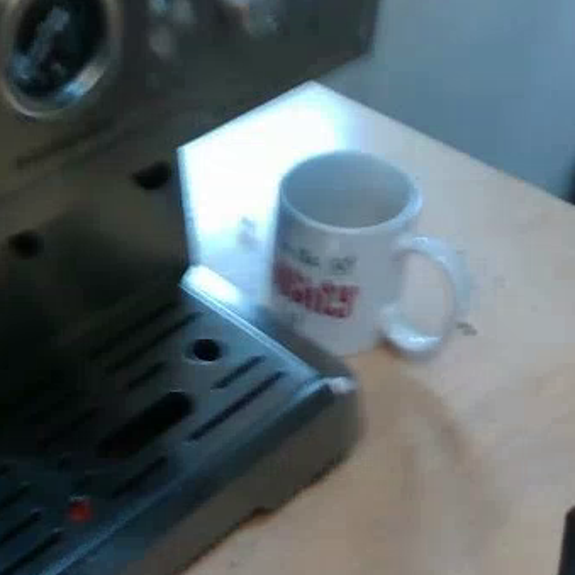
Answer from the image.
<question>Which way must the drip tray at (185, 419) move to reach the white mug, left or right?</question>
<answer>right</answer>
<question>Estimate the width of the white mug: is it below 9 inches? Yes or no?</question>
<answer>yes</answer>
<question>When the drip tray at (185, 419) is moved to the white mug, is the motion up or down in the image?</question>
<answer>up</answer>
